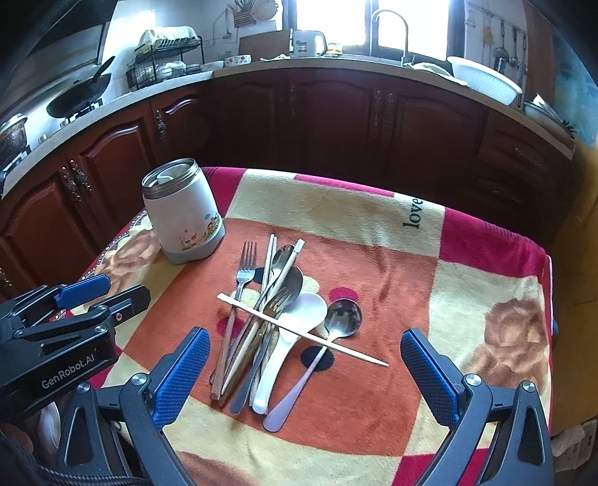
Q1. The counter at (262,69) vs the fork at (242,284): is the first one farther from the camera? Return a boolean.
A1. True

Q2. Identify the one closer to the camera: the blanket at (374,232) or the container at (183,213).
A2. Going with the container.

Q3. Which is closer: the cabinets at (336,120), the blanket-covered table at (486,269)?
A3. The blanket-covered table is closer.

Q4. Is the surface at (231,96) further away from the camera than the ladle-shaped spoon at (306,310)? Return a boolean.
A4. True

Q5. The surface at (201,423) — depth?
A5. Looks like 17.2 centimetres.

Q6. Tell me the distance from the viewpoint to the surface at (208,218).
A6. I'd estimate 29.4 centimetres.

